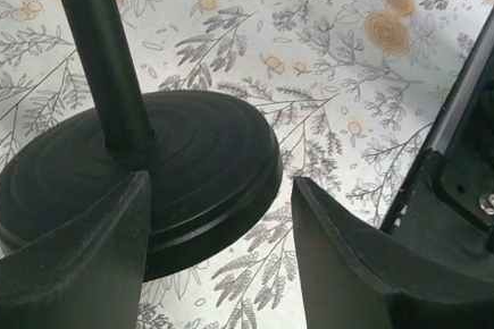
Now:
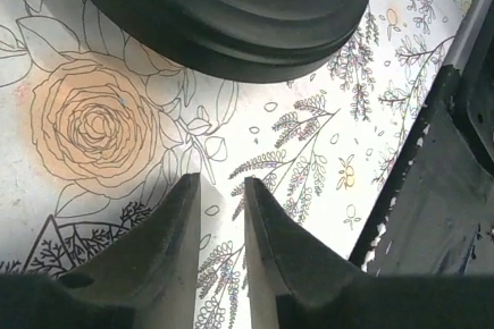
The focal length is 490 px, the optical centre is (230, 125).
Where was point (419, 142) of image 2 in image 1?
[396, 222]
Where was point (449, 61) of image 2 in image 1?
[428, 146]
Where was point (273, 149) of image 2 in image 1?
[246, 253]
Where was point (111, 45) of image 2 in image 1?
hidden
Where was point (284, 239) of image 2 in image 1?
on the gripper
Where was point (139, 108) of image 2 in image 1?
hidden
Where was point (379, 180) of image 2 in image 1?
hidden
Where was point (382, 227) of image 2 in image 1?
hidden
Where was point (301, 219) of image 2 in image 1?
[276, 300]
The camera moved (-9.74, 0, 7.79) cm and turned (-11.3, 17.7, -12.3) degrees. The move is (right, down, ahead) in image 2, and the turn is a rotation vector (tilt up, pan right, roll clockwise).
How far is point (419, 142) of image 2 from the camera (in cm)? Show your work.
In image 1: (396, 222)
Lens distortion: small
Without the rotation = (396, 222) rotated by (11.3, -17.7, 12.3) degrees = (225, 137)
Parallax in x = 225 - 419 = -194 px
Pixels from centre = 225 - 230 = -5 px
Depth = (focal length * move right - pixels from centre * move ahead) / parallax = (490 * (-9.74) - (-5) * 7.79) / (-194) = (-4772.6 - (-38.95)) / (-194) = -4733.65 / (-194) = 24.4 cm
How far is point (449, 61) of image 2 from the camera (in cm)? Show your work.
In image 1: (428, 146)
Lens distortion: small
Without the rotation = (428, 146) rotated by (11.3, -17.7, 12.3) degrees = (270, 74)
Parallax in x = 270 - 449 = -179 px
Pixels from centre = 270 - 230 = 40 px
Depth = (focal length * move right - pixels from centre * move ahead) / parallax = (490 * (-9.74) - 40 * 7.79) / (-179) = (-4772.6 - 311.6) / (-179) = -5084.2 / (-179) = 28.4 cm
